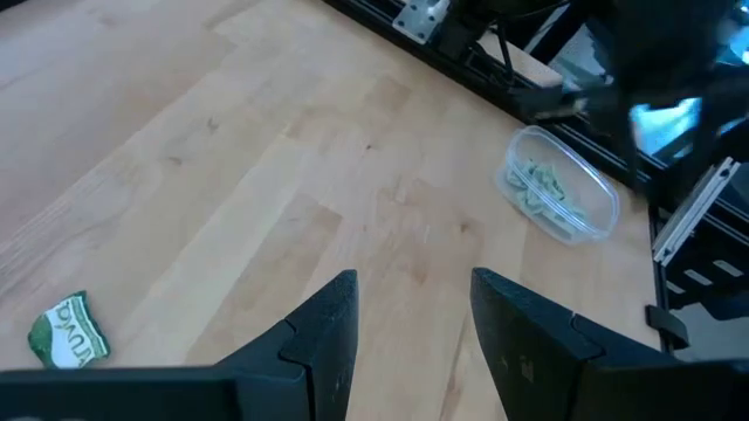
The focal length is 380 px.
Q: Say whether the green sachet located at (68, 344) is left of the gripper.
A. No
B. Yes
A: B
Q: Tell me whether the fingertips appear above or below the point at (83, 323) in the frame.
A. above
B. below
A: A
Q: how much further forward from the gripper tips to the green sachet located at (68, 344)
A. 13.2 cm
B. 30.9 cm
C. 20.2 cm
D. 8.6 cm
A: D
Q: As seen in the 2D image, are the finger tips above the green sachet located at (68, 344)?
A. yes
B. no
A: A
